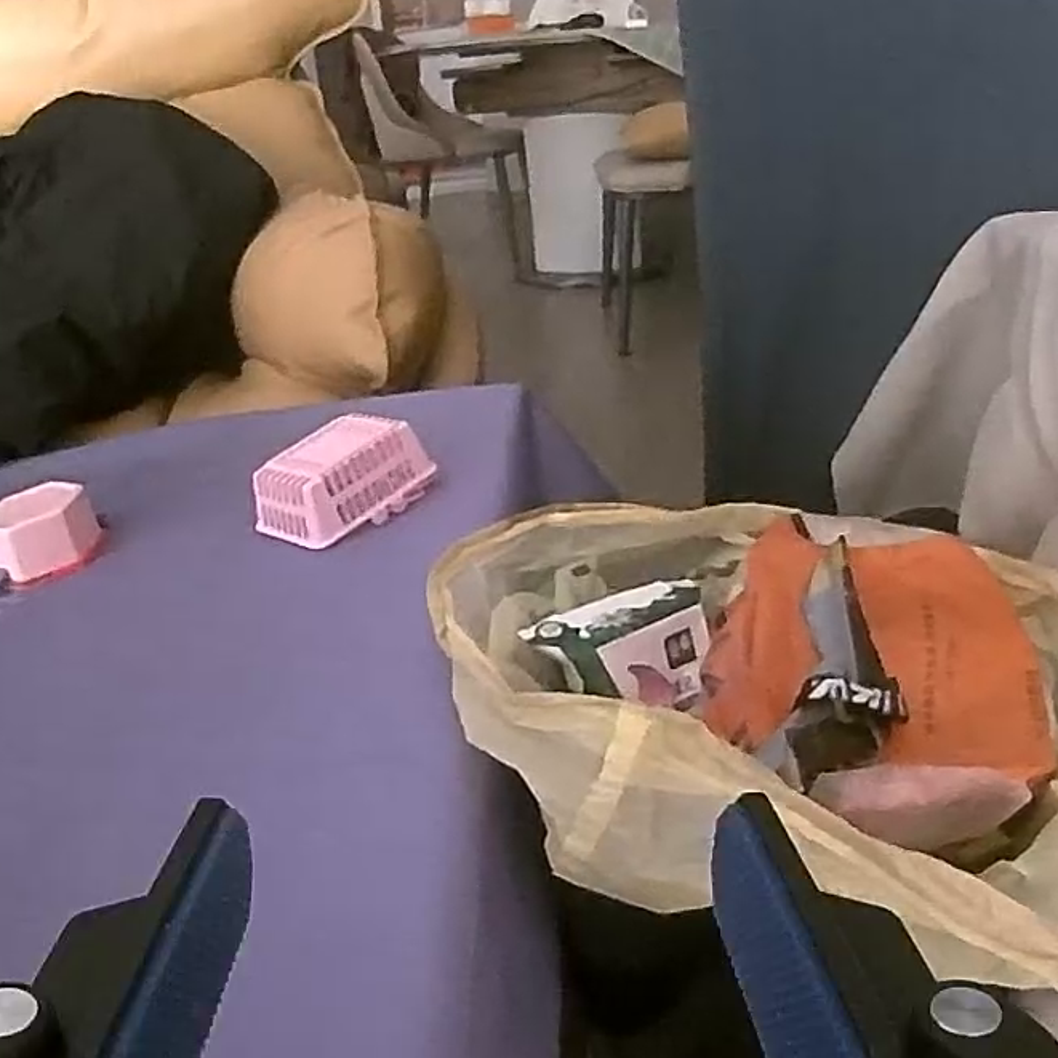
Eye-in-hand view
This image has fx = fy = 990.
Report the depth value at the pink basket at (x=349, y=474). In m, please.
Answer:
Estimated at 0.464 m.
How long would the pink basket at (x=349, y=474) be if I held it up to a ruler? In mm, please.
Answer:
That's around 88 mm.
